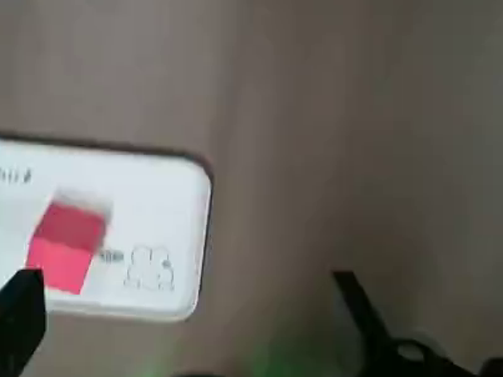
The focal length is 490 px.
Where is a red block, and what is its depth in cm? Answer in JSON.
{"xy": [68, 236], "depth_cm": 48.3}
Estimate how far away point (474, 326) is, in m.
0.59
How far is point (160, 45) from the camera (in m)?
0.45
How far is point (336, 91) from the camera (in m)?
0.47
